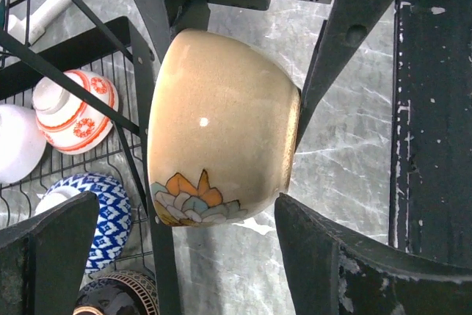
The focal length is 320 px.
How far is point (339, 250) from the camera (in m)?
0.082
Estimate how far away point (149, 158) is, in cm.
14.2
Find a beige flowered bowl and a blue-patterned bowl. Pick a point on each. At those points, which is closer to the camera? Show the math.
Beige flowered bowl: pixel (223, 120), depth ≈ 13.6 cm
Blue-patterned bowl: pixel (100, 184), depth ≈ 34.3 cm
Compare the depths: 13.6 < 34.3
Closer to the camera: beige flowered bowl
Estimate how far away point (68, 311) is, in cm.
11.6
